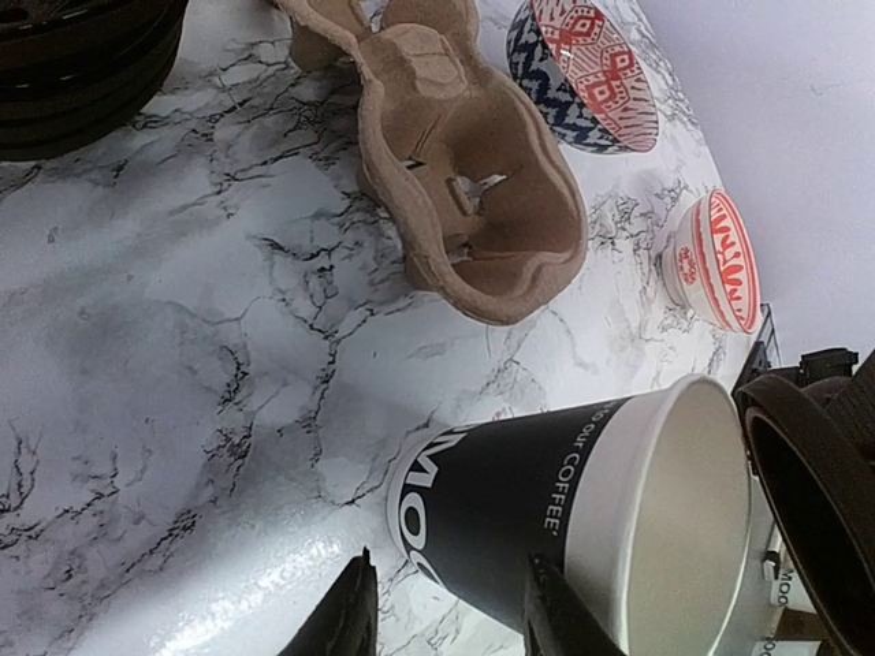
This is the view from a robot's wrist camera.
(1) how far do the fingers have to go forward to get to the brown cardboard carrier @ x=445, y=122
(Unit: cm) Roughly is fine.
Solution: 14 centimeters
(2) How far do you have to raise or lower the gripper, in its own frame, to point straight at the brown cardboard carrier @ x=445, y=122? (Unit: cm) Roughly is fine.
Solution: Up by 9 centimeters
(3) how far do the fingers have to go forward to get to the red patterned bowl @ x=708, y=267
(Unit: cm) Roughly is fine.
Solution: 21 centimeters
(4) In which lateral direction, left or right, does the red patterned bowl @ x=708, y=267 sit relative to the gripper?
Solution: Right
